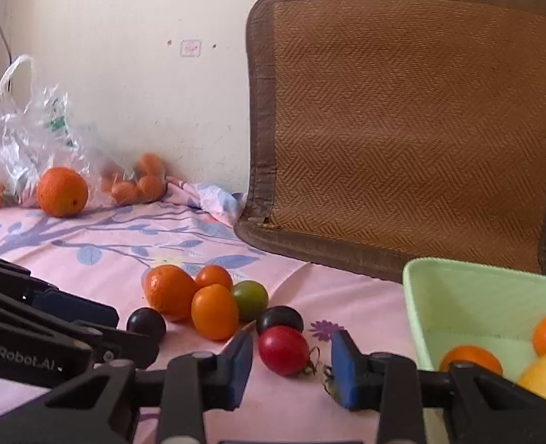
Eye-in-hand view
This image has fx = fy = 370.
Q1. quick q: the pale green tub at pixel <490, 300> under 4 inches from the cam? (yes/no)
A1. no

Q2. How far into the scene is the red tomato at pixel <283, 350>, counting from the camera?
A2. 7.8 inches

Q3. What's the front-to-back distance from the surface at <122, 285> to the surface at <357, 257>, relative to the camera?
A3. 3.1 inches

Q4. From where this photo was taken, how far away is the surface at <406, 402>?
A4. 2.8 inches

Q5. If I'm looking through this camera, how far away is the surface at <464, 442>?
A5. 2.0 inches

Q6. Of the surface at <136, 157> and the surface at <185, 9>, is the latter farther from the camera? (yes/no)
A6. no

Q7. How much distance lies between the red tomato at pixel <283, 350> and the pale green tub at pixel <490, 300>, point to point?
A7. 6.6 inches

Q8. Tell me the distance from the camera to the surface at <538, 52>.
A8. 11.5 inches

